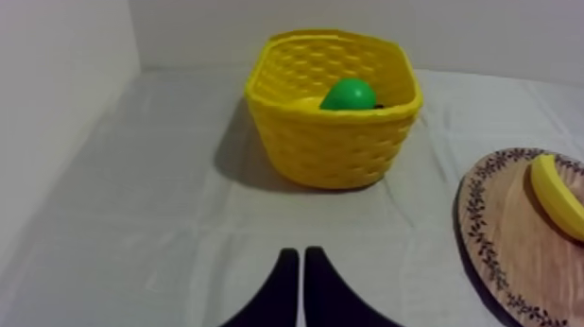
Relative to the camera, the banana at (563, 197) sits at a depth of 33.5 cm.
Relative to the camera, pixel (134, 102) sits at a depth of 59.7 cm.
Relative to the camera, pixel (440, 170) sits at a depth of 43.3 cm.
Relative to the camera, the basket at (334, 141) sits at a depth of 35.8 cm.
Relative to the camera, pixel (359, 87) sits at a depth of 48.1 cm.
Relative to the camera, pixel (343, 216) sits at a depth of 38.2 cm.
